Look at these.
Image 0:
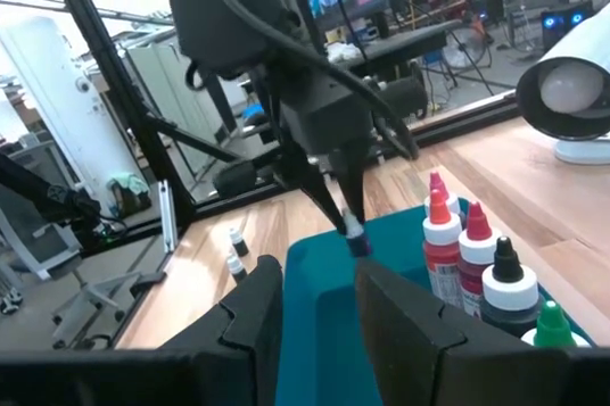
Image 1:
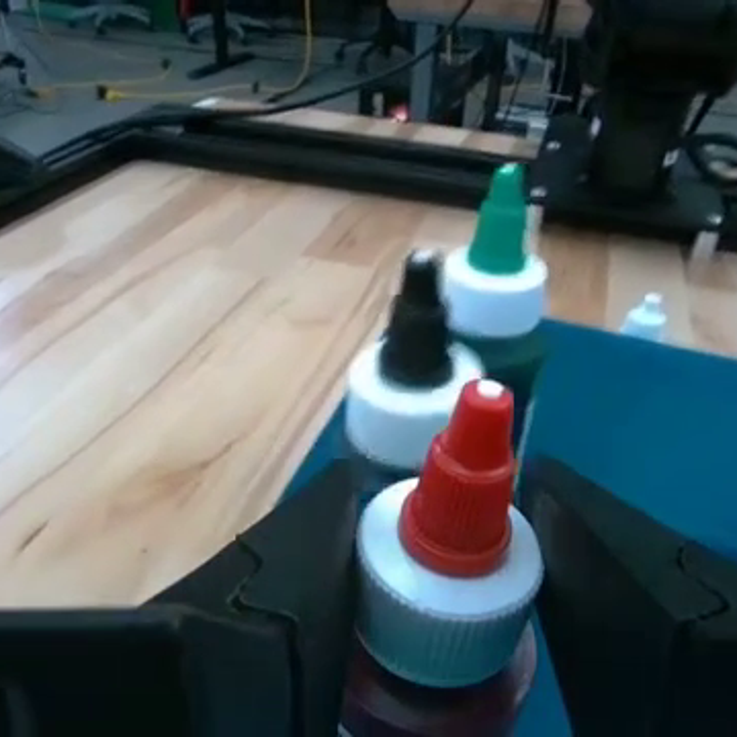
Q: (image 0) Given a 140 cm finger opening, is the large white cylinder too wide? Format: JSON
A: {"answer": false}
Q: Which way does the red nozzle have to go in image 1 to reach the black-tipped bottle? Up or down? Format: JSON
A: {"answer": "up"}
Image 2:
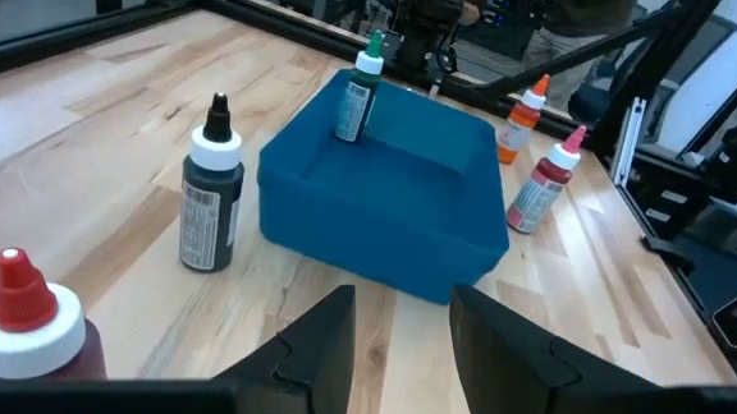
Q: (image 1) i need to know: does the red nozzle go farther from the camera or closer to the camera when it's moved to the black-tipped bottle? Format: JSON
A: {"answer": "farther"}
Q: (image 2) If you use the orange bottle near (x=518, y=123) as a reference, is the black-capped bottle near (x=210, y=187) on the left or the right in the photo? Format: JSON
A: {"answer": "left"}
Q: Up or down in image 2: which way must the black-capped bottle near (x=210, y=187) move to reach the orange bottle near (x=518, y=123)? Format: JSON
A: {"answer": "up"}
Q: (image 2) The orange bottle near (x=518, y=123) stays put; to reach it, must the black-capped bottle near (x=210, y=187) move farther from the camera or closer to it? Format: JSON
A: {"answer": "farther"}
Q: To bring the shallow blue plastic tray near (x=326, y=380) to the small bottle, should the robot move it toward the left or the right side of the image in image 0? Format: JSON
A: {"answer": "right"}
